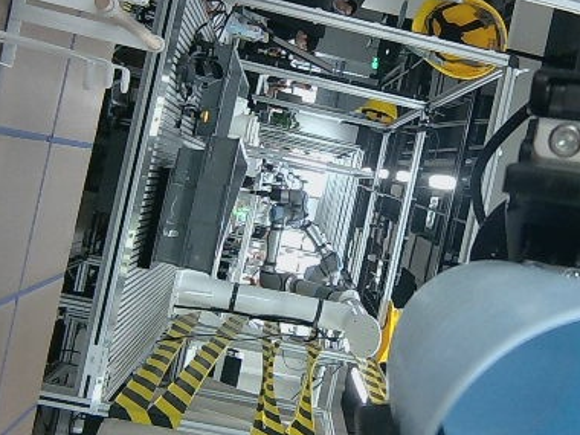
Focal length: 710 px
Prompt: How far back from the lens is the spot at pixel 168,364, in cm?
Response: 246.2 centimetres

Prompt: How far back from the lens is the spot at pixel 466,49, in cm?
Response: 181.3 centimetres

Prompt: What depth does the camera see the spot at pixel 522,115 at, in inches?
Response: 14.7 inches

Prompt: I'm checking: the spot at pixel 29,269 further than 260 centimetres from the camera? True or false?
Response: False

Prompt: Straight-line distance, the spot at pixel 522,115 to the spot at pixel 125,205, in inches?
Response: 61.8 inches

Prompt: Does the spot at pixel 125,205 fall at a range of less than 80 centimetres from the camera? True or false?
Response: False

